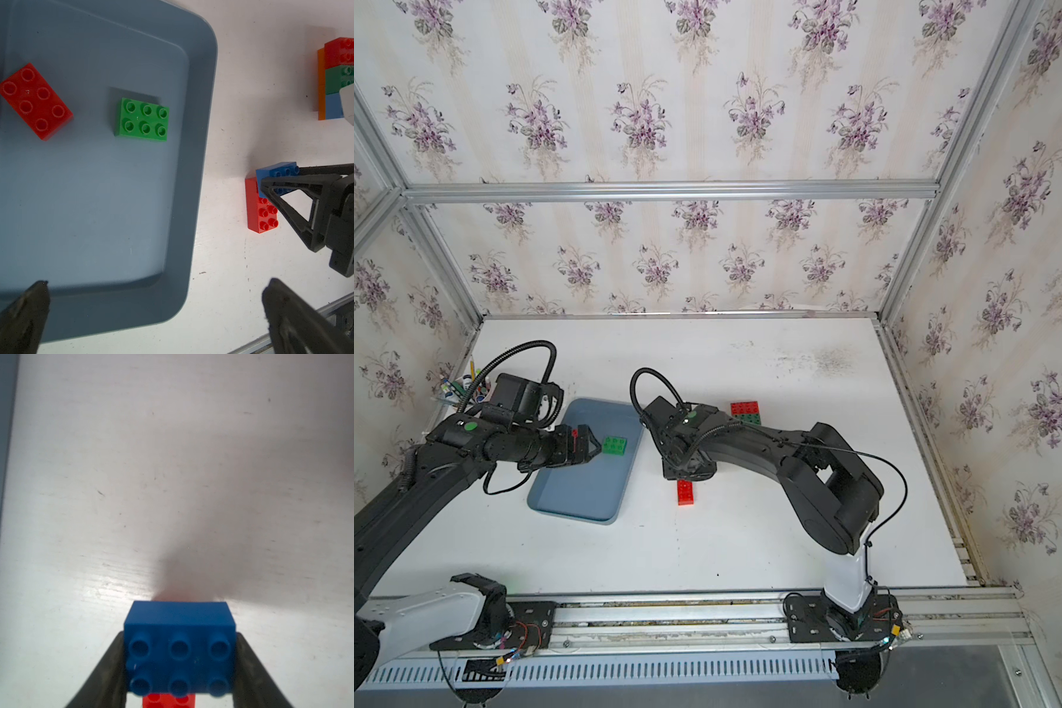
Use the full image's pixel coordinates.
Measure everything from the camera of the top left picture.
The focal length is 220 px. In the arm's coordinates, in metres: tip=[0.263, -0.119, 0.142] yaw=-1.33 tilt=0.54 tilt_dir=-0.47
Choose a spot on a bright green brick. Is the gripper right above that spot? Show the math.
Bright green brick: at (143, 120)
Going straight down, the gripper lands at: (109, 211)
Offset right in the picture ≈ 0.029 m
Offset up in the picture ≈ 0.085 m
Picture right, in the arm's axes = (cos(yaw), sin(yaw)) = (cos(-1.33), sin(-1.33)) = (0.238, -0.971)
Picture up, in the arm's axes = (-sin(yaw), cos(yaw)) = (0.971, 0.238)
Move = offset right × picture right + offset up × picture up = 0.029 × (0.238, -0.971) + 0.085 × (0.971, 0.238) = (0.089, -0.008) m
Target = tip + move = (0.263, -0.119) + (0.089, -0.008) = (0.352, -0.127) m
Length of the move = √(0.089² + (-0.008)²) = 0.089 m
Lined up (within 0.02 m)? 0.089 ≥ 0.02, so no
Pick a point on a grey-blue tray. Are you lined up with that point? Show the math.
Grey-blue tray: at (86, 211)
Going straight down, the gripper lands at: (109, 211)
Offset right in the picture ≈ -0.022 m
Offset up in the picture ≈ 0.003 m
Picture right, in the arm's axes = (cos(yaw), sin(yaw)) = (cos(-1.33), sin(-1.33)) = (0.238, -0.971)
Picture up, in the arm's axes = (-sin(yaw), cos(yaw)) = (0.971, 0.238)
Move = offset right × picture right + offset up × picture up = -0.022 × (0.238, -0.971) + 0.003 × (0.971, 0.238) = (-0.002, 0.022) m
Target = tip + move = (0.263, -0.119) + (-0.002, 0.022) = (0.261, -0.097) m
Length of the move = √((-0.002)² + 0.022²) = 0.022 m
Lined up (within 0.02 m)? 0.022 ≥ 0.02, so no
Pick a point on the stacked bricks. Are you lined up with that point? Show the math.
Stacked bricks: at (339, 80)
Going straight down, the gripper lands at: (109, 211)
Offset right in the picture ≈ 0.295 m
Offset up in the picture ≈ 0.144 m
Picture right, in the arm's axes = (cos(yaw), sin(yaw)) = (cos(-1.33), sin(-1.33)) = (0.238, -0.971)
Picture up, in the arm's axes = (-sin(yaw), cos(yaw)) = (0.971, 0.238)
Move = offset right × picture right + offset up × picture up = 0.295 × (0.238, -0.971) + 0.144 × (0.971, 0.238) = (0.210, -0.252) m
Target = tip + move = (0.263, -0.119) + (0.210, -0.252) = (0.473, -0.371) m
Length of the move = √(0.210² + (-0.252)²) = 0.328 m
Lined up (within 0.02 m)? 0.328 ≥ 0.02, so no
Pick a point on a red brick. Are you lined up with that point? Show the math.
Red brick: at (35, 101)
Going straight down, the gripper lands at: (109, 211)
Offset right in the picture ≈ -0.060 m
Offset up in the picture ≈ 0.094 m
Picture right, in the arm's axes = (cos(yaw), sin(yaw)) = (cos(-1.33), sin(-1.33)) = (0.238, -0.971)
Picture up, in the arm's axes = (-sin(yaw), cos(yaw)) = (0.971, 0.238)
Move = offset right × picture right + offset up × picture up = -0.060 × (0.238, -0.971) + 0.094 × (0.971, 0.238) = (0.077, 0.081) m
Target = tip + move = (0.263, -0.119) + (0.077, 0.081) = (0.340, -0.038) m
Length of the move = √(0.077² + 0.081²) = 0.112 m
Lined up (within 0.02 m)? 0.112 ≥ 0.02, so no
